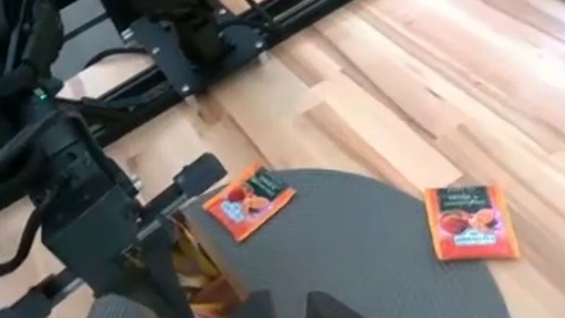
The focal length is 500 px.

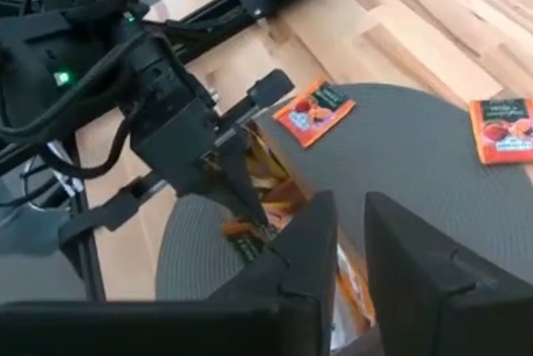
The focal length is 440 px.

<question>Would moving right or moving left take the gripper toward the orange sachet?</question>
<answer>Right</answer>
